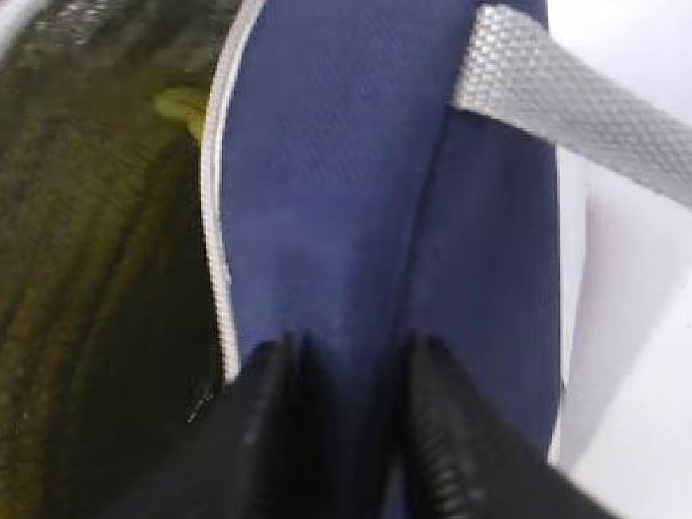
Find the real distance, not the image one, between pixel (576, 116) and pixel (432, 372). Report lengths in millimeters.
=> 48mm.
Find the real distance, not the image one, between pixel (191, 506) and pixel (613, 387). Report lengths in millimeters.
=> 247mm.
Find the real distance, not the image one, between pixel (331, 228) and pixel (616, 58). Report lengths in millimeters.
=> 264mm.
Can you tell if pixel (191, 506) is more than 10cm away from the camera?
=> Nope.
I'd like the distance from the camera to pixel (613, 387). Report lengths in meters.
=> 0.287m.
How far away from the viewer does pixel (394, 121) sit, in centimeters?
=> 11.3cm.
